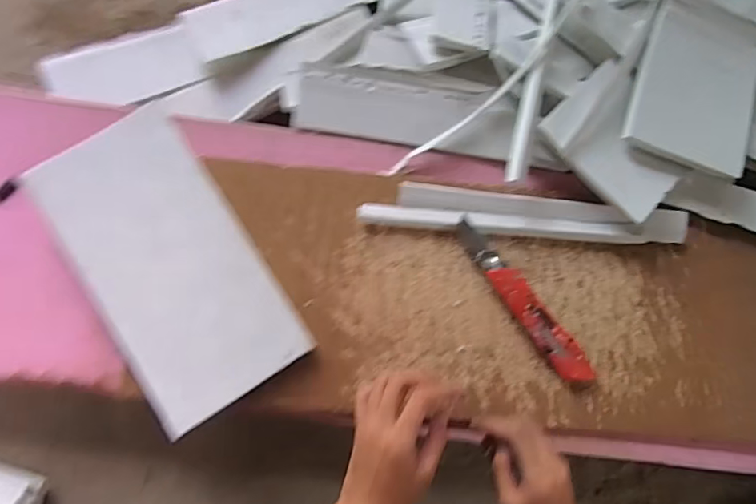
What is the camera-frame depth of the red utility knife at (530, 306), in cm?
47.9
